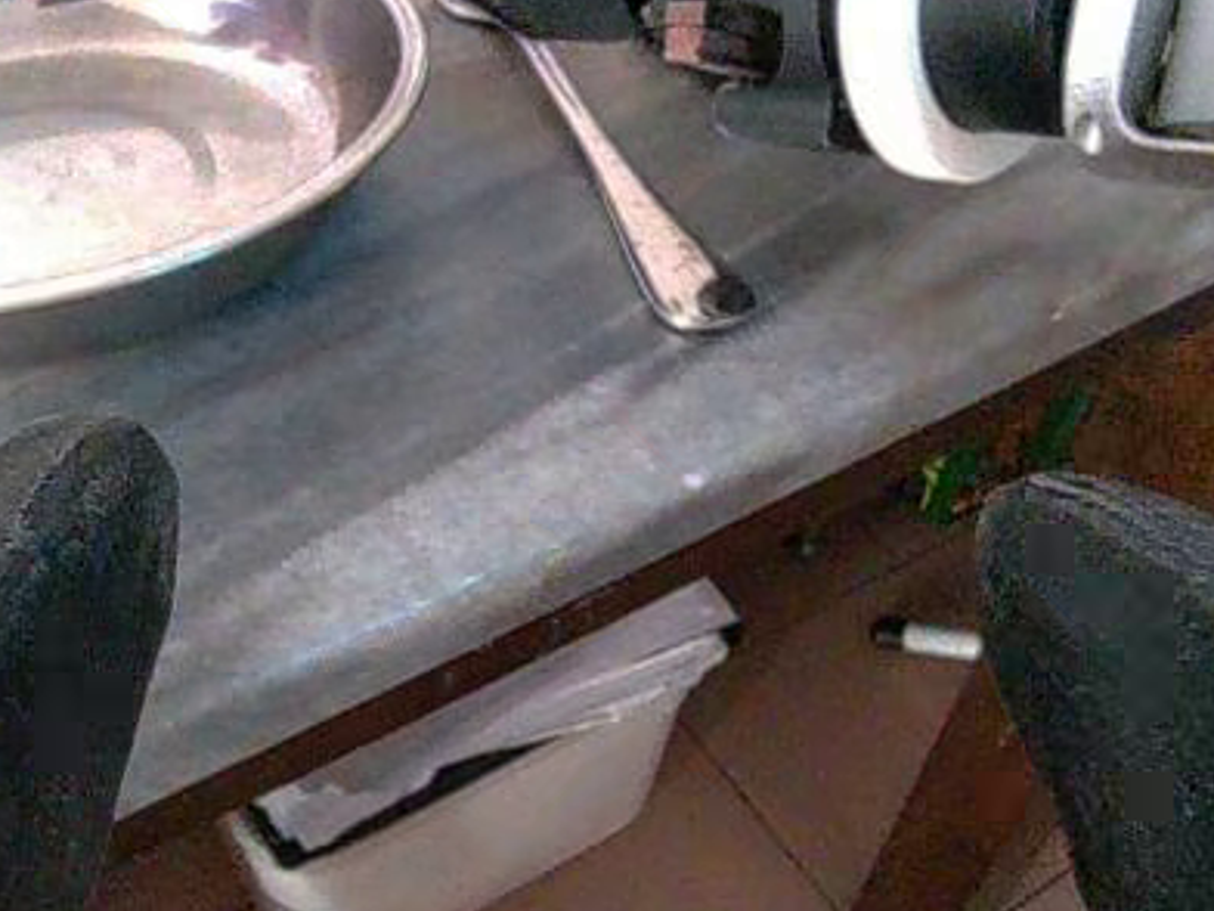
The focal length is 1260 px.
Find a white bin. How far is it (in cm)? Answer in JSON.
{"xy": [462, 785], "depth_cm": 71.3}
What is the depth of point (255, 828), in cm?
67.5
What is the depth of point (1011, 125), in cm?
20.6
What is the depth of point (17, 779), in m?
0.07
